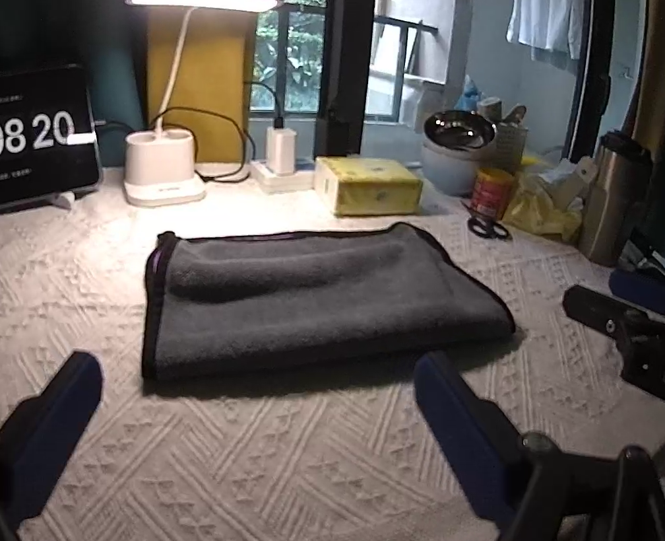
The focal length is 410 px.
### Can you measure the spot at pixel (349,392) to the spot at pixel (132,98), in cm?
46.8 cm or so.

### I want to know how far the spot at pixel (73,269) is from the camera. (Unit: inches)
Estimated at 12.4 in.

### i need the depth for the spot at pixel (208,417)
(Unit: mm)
Close to 223 mm.

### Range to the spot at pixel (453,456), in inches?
I'd estimate 3.7 in.

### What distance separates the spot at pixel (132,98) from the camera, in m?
It's about 0.465 m away.

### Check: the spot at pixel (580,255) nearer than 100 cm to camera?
yep

